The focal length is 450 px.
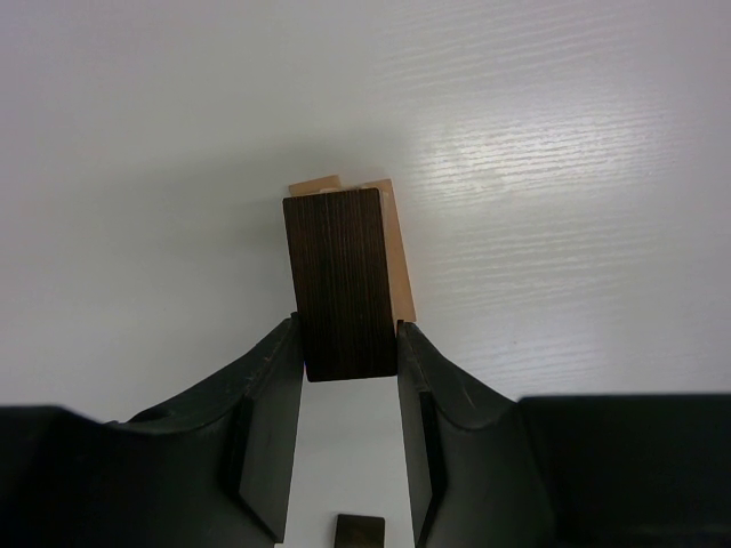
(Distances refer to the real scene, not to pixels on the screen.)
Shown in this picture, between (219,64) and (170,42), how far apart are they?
0.088 ft

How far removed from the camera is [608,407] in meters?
0.034

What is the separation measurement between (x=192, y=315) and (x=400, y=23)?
0.621ft

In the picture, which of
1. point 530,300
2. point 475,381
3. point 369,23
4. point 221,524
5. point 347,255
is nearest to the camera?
point 221,524

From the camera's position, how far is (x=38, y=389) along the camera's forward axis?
0.268 m

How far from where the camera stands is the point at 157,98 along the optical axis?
9.02 inches

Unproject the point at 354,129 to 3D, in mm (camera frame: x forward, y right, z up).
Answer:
(228, -8, 74)

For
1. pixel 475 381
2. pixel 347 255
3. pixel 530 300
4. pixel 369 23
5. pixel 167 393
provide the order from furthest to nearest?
pixel 167 393 > pixel 530 300 > pixel 369 23 > pixel 347 255 > pixel 475 381

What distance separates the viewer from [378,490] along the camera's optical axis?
271 mm

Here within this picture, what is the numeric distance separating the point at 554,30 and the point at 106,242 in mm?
257

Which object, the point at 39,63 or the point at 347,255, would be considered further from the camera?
the point at 39,63

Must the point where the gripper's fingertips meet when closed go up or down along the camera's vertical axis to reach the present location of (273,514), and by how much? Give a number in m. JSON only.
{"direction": "down", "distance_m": 0.037}

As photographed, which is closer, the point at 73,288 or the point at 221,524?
the point at 221,524

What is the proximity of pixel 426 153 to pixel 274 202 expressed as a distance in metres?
0.083

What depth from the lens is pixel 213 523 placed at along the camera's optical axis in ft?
0.228

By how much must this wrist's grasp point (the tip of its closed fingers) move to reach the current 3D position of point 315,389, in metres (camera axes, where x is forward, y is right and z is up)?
(0.110, -0.025, -0.048)

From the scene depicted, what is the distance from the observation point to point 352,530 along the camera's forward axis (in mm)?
271

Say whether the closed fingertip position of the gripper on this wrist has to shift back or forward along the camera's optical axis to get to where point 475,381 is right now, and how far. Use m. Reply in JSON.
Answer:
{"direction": "back", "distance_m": 0.057}

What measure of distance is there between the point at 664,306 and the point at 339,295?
0.643 feet

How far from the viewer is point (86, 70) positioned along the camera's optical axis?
0.747ft

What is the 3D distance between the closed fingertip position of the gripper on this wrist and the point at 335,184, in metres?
0.101

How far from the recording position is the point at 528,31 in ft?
0.702

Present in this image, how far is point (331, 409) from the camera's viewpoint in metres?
0.261

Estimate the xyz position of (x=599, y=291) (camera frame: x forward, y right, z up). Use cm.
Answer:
(23.9, 12.3, -0.9)

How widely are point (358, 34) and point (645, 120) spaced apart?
14.9 cm

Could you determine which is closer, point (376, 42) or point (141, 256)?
point (376, 42)

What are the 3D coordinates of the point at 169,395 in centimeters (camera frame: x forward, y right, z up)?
(26.5, -11.9, -7.2)
